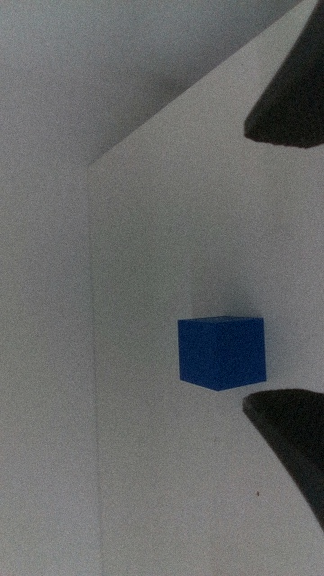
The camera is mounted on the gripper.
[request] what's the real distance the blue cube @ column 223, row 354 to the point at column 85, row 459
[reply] About 41.7cm apart.
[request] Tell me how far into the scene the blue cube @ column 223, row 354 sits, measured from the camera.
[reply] Approximately 29.8cm.
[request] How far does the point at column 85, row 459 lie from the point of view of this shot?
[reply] 62.1cm.
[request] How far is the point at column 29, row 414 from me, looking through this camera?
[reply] I'd say 58.2cm.
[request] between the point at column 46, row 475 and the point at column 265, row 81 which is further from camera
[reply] I think the point at column 46, row 475.
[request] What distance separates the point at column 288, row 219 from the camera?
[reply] Depth: 29.9cm.
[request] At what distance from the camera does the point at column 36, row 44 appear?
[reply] Estimated at 53.5cm.
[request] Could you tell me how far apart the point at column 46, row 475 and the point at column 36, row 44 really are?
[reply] They're about 59.3cm apart.
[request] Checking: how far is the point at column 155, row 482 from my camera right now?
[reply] Around 48.1cm.
